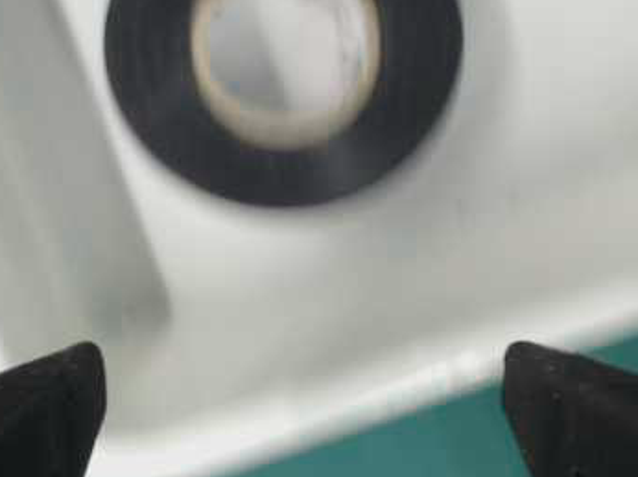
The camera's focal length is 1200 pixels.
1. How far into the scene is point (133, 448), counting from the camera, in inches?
8.4 inches, roughly.
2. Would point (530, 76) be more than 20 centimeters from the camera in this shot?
Yes
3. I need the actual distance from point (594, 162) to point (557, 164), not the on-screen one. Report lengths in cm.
It's about 0.8 centimeters.
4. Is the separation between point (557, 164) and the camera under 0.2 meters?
No
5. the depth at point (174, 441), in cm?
I'd say 21.6 centimeters.
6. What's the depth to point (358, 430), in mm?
It's 264 millimeters away.
